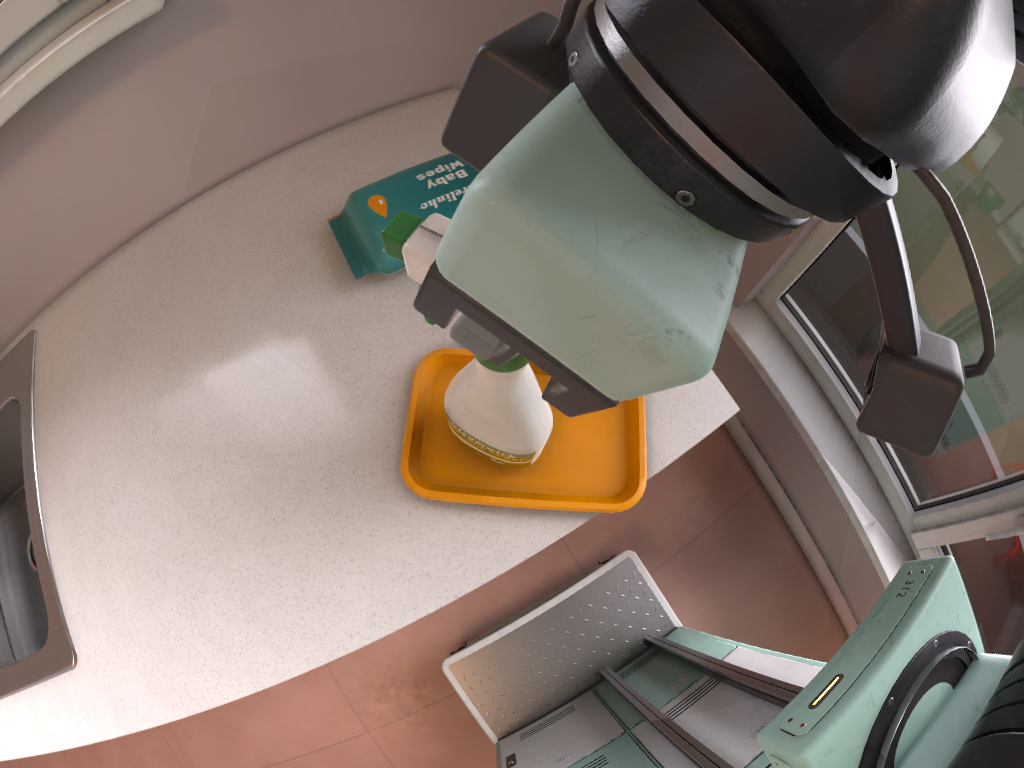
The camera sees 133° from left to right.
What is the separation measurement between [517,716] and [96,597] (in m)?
0.96

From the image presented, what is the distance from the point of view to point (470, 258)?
6.8cm

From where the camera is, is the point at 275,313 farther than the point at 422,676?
No

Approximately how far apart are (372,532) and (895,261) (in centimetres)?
37.5

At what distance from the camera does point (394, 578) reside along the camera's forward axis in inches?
13.10

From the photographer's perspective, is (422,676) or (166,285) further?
(422,676)

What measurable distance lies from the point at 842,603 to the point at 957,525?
1.887 feet

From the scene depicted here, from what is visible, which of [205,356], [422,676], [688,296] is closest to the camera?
[688,296]

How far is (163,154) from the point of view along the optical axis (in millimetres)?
401

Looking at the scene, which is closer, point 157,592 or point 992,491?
point 157,592

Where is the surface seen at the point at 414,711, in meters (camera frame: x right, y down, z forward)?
(-0.277, 0.930, 0.994)

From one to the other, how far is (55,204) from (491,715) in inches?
51.86

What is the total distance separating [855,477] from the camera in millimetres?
923

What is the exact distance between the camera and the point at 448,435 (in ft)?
1.24

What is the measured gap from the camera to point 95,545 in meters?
0.31

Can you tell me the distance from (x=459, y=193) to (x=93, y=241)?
553mm

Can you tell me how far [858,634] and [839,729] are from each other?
0.252 ft

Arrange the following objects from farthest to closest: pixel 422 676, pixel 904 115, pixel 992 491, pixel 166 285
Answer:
pixel 422 676
pixel 992 491
pixel 166 285
pixel 904 115

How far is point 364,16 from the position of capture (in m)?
0.41

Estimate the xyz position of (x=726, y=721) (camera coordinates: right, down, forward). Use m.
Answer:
(0.318, 0.500, 0.466)

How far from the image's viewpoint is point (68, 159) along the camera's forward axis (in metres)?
0.30

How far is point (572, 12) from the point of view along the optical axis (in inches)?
2.68

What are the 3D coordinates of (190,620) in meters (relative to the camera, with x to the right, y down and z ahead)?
(-0.303, 0.223, 0.297)
